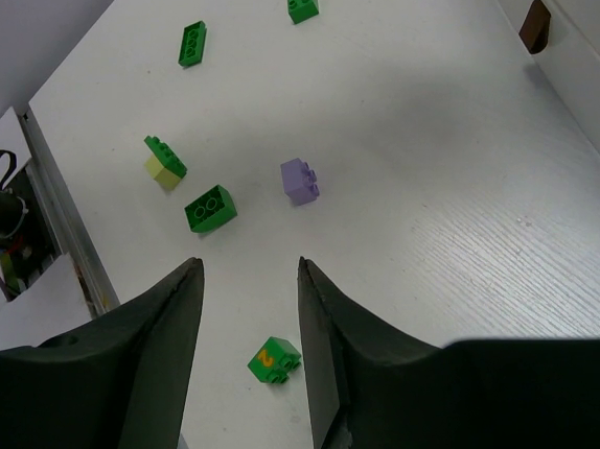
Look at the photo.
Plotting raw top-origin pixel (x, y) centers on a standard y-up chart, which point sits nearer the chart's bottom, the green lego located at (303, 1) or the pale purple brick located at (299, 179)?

the green lego

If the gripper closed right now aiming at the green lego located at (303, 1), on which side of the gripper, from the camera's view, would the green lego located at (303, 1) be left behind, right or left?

right

